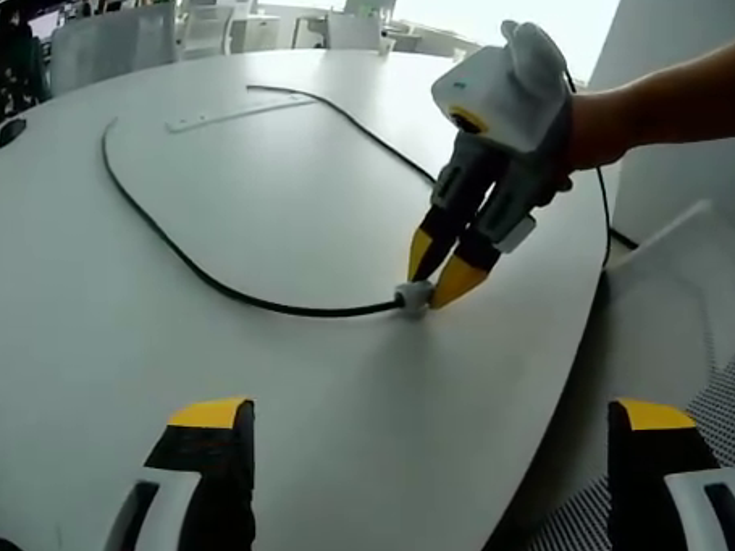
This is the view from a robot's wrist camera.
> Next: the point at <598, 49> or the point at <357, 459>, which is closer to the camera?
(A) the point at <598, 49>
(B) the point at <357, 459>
B
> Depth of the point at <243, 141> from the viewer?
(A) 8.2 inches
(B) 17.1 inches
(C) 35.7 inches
B
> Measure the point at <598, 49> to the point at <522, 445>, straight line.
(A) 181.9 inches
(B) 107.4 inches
B
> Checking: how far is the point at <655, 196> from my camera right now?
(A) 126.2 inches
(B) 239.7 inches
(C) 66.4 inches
C
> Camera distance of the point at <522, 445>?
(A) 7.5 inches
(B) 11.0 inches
A
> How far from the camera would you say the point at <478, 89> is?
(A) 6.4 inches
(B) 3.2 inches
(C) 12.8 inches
A
